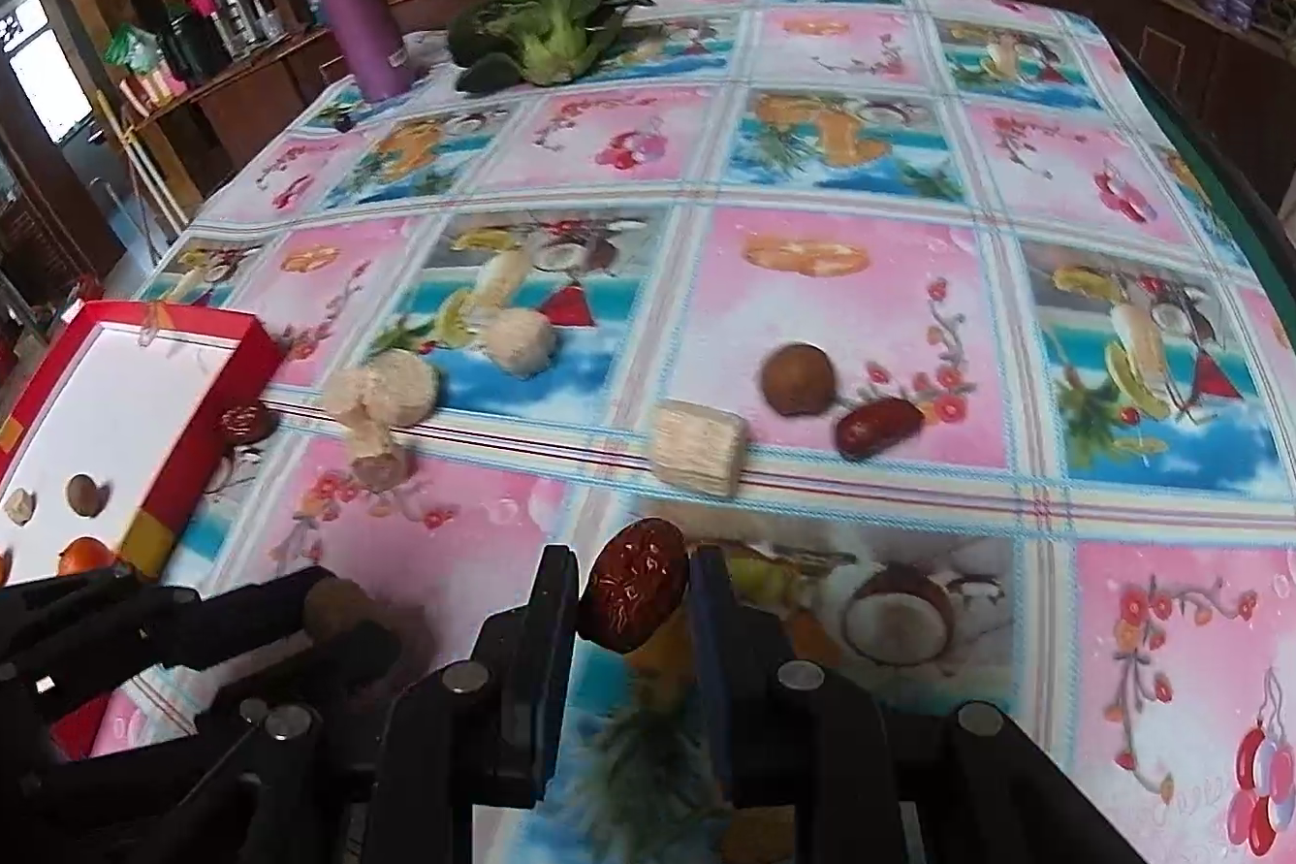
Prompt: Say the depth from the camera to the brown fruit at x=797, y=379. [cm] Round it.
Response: Roughly 18 centimeters.

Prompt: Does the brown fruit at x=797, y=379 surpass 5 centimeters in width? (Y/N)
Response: N

